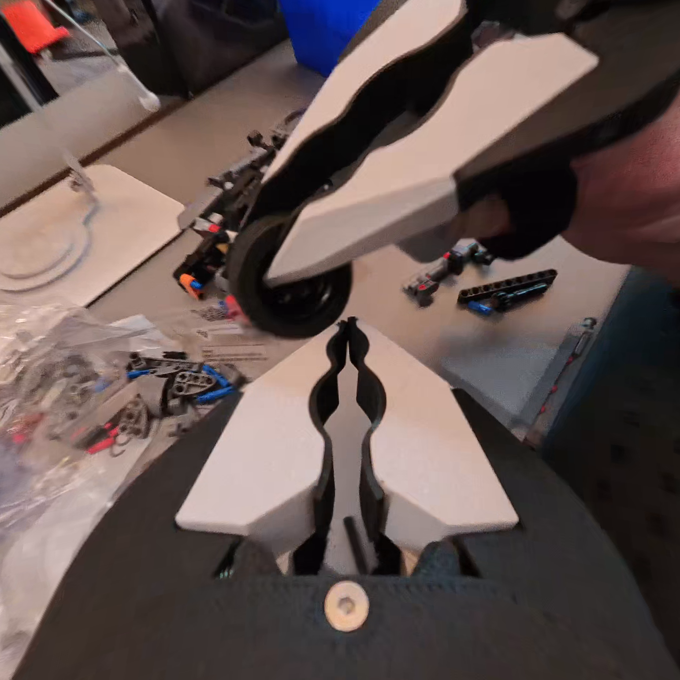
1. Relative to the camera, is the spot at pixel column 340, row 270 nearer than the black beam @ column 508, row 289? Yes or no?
Yes
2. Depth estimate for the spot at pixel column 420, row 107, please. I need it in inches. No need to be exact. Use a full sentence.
The range from the camera to the spot at pixel column 420, row 107 is 5 in.
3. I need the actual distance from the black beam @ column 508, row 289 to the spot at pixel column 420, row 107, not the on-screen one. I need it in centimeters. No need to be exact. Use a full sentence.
Measured in 3D, the distance from the black beam @ column 508, row 289 to the spot at pixel column 420, row 107 is 16 cm.
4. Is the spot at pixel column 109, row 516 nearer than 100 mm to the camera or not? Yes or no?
Yes
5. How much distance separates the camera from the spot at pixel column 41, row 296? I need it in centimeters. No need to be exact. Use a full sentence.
The distance between the lens and the spot at pixel column 41, row 296 is 30 cm.
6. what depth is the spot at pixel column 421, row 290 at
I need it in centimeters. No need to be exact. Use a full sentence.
The spot at pixel column 421, row 290 appears at a camera distance of 25 cm.
